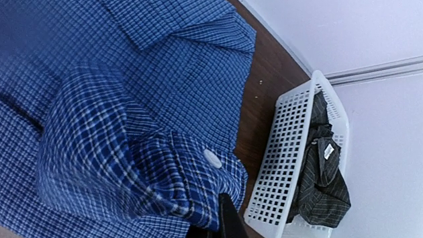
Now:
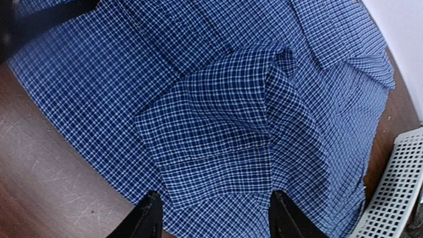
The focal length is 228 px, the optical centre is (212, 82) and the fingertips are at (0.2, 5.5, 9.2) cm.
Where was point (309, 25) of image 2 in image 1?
[120, 8]
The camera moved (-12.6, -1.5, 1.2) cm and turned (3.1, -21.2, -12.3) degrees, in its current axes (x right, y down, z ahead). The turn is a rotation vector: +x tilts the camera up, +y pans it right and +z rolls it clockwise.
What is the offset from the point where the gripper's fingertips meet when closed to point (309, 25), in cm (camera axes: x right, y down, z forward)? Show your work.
Same point in image 1: (120, 8)
Lens distortion: too large to triangulate
Depth ≈ 28.6 cm
Right of the camera ≈ 13.3 cm
Down from the camera ≈ -7.8 cm
From the fingertips = (right, down, depth) − fingertips = (13.3, -7.8, 28.6) − (0.2, 5.5, 9.2) = (13.1, -13.3, 19.4) cm
Between the fingers? no
